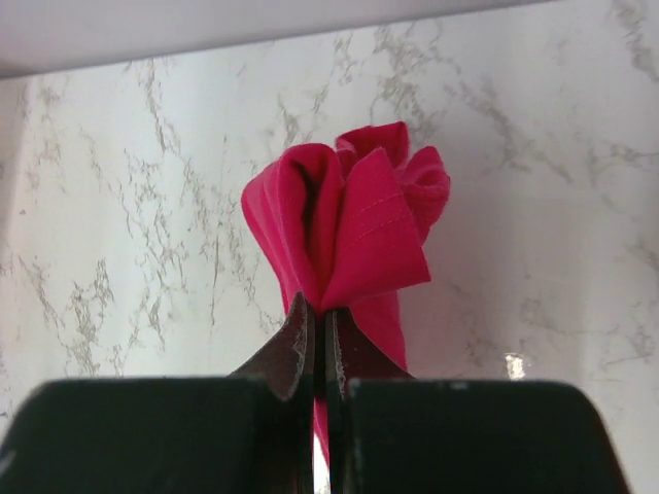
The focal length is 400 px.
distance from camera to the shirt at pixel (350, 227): 126 mm
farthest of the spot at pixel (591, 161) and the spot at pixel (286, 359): the spot at pixel (591, 161)
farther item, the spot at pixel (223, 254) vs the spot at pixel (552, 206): the spot at pixel (223, 254)
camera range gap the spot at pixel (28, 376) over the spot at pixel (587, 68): 196 mm
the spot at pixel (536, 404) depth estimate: 32 mm
